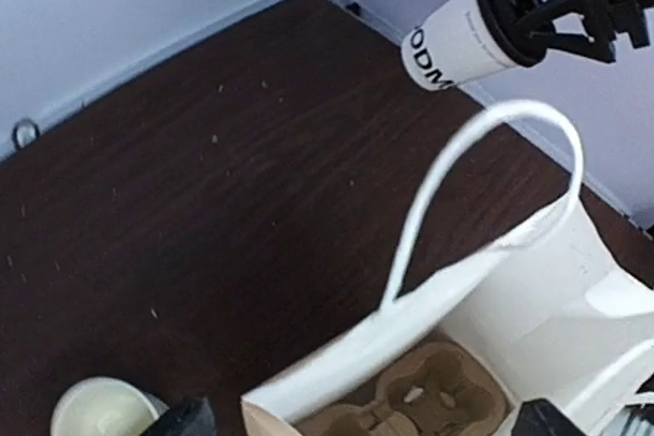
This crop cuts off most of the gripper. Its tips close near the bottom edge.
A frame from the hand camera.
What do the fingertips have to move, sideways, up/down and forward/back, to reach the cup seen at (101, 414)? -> For the tool tip to get to the cup seen at (101, 414), move it 0.215 meters to the left, 0.233 meters down and 0.158 meters forward.
